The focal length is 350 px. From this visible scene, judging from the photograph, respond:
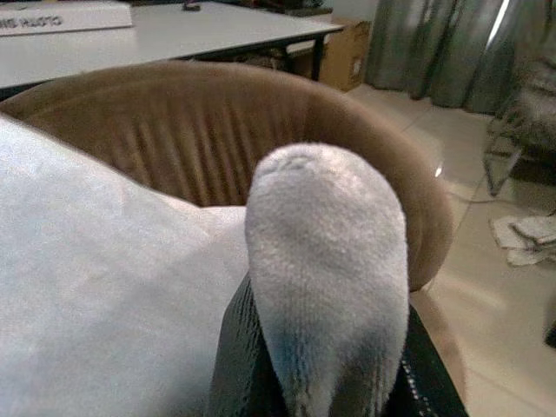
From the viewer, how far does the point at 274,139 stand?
686 millimetres

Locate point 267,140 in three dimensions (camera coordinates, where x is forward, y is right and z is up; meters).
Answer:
(0.683, -0.020, 0.127)

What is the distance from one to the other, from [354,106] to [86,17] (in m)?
0.758

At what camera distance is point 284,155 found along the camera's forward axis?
0.061m

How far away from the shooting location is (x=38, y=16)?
0.873 meters

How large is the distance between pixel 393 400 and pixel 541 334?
4.042 feet

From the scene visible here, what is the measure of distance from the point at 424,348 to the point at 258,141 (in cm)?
63.4

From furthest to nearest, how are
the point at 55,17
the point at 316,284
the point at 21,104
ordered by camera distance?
the point at 55,17, the point at 21,104, the point at 316,284

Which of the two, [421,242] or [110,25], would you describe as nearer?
[421,242]

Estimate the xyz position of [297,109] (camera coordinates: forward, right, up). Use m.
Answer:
(0.692, 0.039, 0.190)

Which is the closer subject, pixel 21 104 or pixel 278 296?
pixel 278 296

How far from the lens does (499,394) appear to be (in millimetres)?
862

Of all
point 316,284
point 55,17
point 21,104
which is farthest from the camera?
point 55,17

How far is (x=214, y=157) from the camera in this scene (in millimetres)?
662

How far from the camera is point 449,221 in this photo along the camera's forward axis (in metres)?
0.619

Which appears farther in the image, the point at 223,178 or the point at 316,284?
the point at 223,178

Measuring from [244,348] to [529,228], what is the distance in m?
1.519

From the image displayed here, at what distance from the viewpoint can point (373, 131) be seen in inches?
25.74

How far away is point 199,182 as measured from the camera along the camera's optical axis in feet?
2.154

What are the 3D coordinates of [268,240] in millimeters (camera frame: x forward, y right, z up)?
(59, -2, -6)

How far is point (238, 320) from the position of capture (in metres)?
0.070

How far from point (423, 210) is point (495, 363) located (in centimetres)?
61.0

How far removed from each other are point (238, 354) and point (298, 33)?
3.630ft
